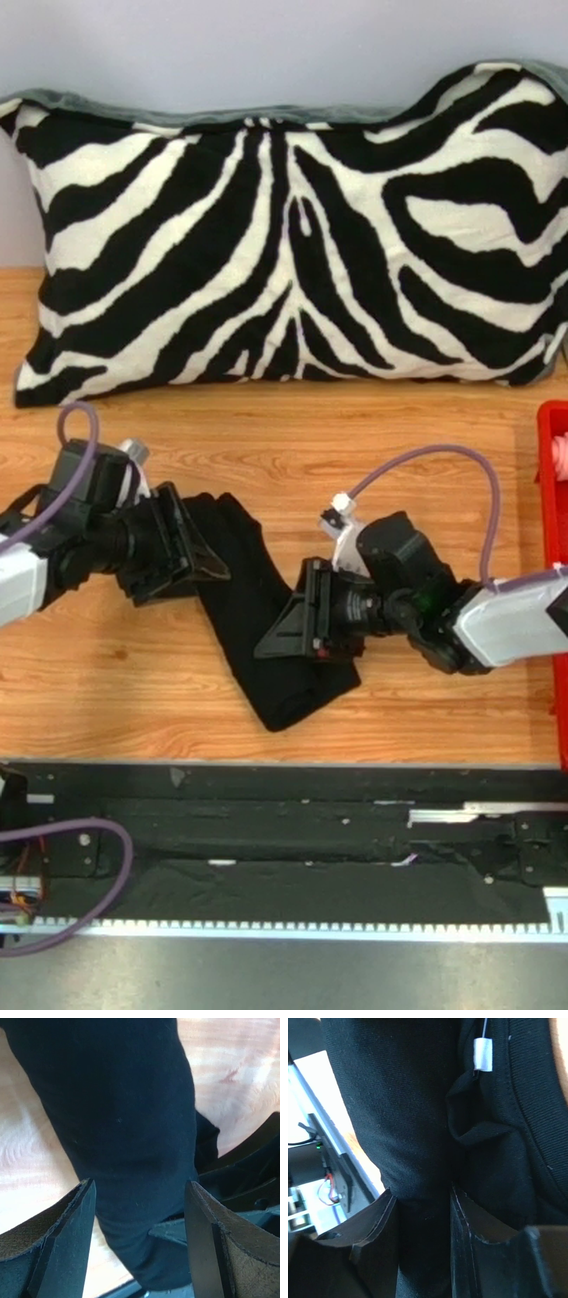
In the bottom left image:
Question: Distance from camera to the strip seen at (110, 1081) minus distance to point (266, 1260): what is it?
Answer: ~0.079 m

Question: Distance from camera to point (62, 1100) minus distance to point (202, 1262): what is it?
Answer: ~0.041 m

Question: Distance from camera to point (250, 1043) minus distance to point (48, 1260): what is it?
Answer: ~0.188 m

